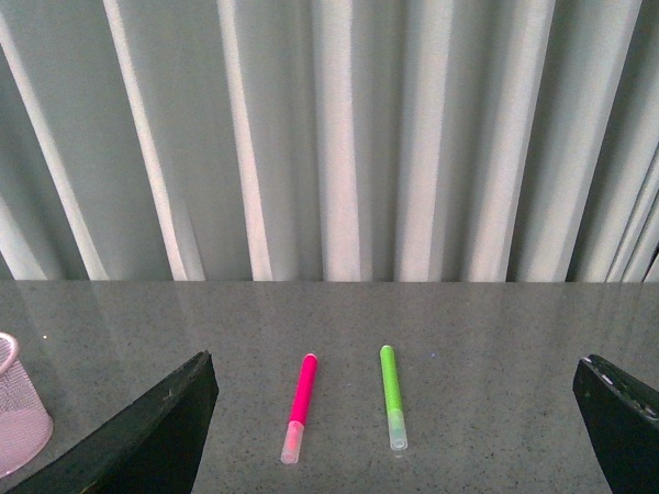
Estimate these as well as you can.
The lateral move that lines the hand up with the pink pen at 303,394 is 5.8 centimeters left.
As shown by the wrist cam, the gripper reaches the pink pen at 303,394 in aim by moving down.
The pink pen at 303,394 has a depth from the camera of 44.8 centimeters.
